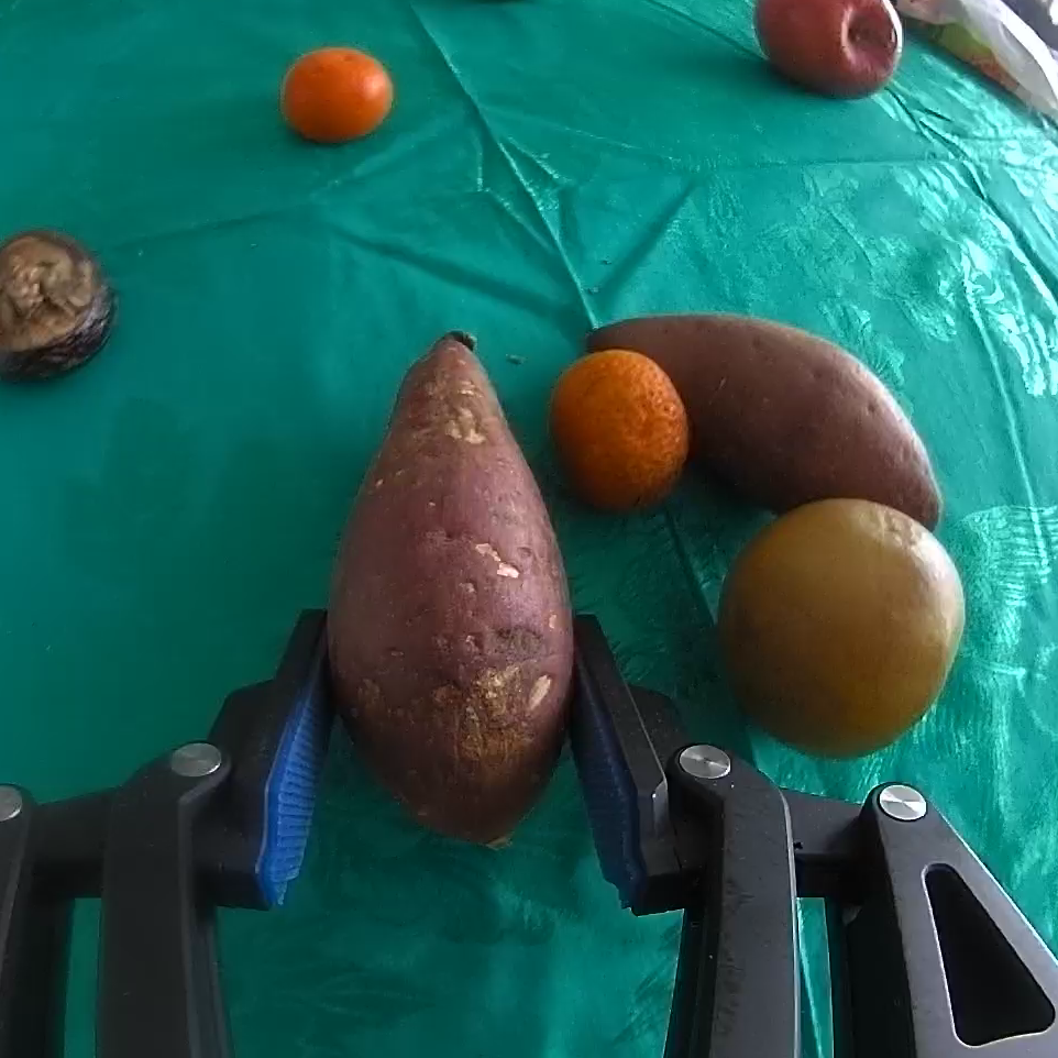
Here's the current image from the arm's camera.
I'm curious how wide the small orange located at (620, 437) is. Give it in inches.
1.0

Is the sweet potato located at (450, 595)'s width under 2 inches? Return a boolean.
True

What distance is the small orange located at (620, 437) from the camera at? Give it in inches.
4.8

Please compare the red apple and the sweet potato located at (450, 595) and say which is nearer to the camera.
sweet potato

